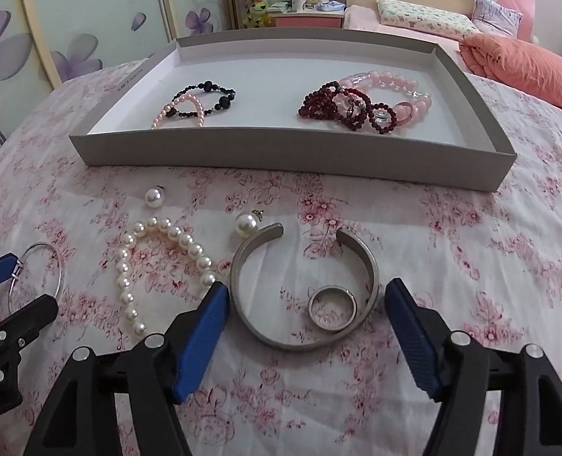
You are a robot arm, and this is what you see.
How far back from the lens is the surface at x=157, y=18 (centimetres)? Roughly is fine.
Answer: 101 centimetres.
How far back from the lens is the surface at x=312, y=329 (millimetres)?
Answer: 114 millimetres.
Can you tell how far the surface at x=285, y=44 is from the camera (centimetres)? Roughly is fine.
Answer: 27 centimetres.
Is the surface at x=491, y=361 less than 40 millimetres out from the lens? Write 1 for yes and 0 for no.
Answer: 0
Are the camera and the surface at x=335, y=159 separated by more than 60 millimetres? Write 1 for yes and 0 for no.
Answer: 1
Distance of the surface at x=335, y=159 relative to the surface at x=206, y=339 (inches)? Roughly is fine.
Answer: 4 inches.
